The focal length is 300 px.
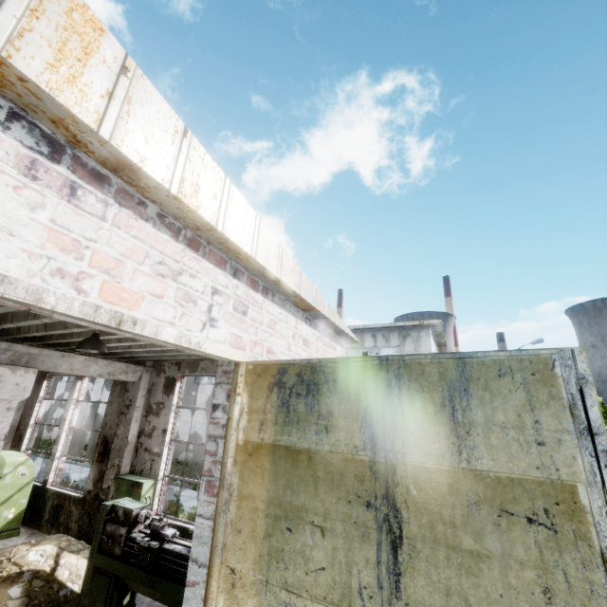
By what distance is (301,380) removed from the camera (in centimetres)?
273

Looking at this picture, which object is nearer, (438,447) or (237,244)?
(438,447)

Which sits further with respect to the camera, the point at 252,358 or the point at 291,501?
the point at 252,358

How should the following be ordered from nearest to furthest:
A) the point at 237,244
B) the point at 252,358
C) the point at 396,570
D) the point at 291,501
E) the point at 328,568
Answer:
1. the point at 396,570
2. the point at 328,568
3. the point at 291,501
4. the point at 237,244
5. the point at 252,358

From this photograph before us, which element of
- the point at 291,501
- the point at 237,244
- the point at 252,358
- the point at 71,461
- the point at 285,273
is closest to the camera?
the point at 291,501

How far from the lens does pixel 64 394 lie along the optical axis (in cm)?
2633

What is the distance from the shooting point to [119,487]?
23.3ft

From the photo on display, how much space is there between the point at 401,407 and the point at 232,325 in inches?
71.1

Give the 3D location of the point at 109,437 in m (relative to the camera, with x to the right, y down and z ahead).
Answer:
(-5.26, 3.64, 8.23)

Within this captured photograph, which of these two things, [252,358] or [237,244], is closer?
[237,244]

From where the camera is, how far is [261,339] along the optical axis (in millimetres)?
3613

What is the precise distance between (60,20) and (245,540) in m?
3.73

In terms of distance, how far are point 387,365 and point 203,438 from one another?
1939cm

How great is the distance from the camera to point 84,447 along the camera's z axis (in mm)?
22734

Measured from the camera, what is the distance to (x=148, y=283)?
7.55ft

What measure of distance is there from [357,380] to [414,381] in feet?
1.48

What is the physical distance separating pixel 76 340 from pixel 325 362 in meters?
5.82

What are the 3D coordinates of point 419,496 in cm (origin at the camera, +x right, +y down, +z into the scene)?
(77, 127, 200)

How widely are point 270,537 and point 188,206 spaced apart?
272 centimetres

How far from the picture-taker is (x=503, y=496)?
1797 mm

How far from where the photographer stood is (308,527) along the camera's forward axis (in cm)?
229

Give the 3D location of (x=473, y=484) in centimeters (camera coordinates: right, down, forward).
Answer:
(106, 112, 188)

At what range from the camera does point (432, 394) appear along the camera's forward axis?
2158mm
